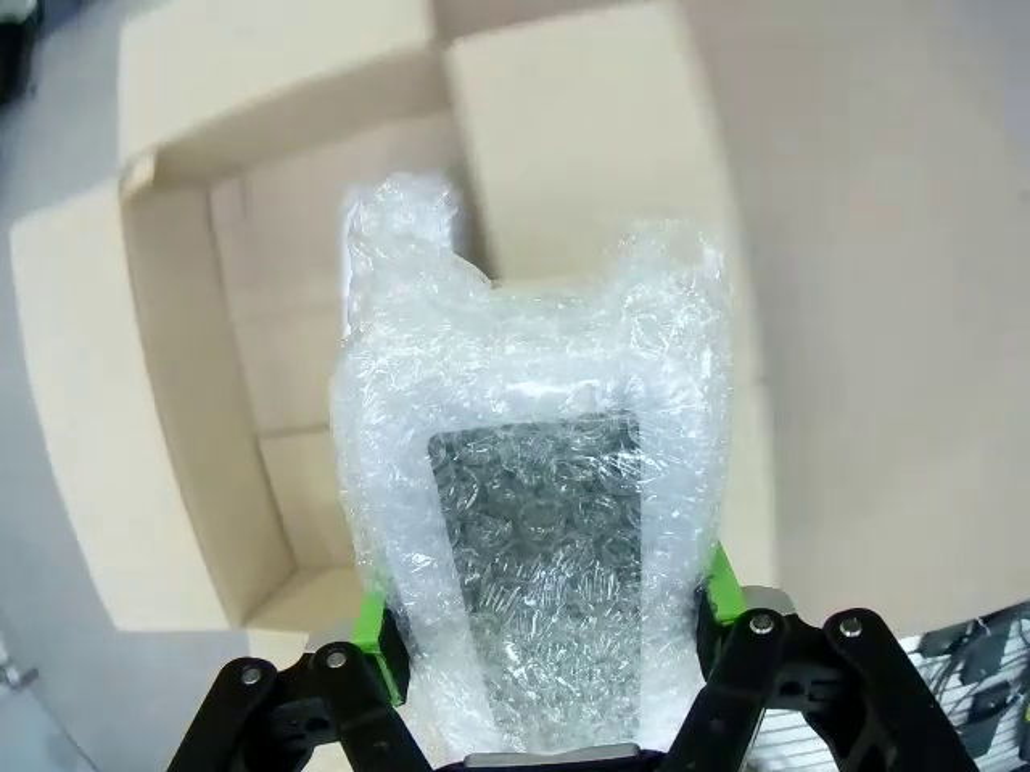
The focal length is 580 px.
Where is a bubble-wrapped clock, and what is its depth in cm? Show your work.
Pixel: (539, 531)
Opposite edges: (340, 462), (721, 486)
Size in the image = sqrt((721 - 340)**2 + (486 - 462)**2) = 382 px
Actual size ~ 7.9 cm
Depth = focal length * actual size / size in the image = 580 * 7.9 / 382 = 12.0 cm
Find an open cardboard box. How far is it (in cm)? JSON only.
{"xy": [179, 436], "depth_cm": 36.6}
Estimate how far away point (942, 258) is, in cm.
34.0
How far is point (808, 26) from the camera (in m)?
0.317
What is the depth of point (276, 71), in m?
0.287
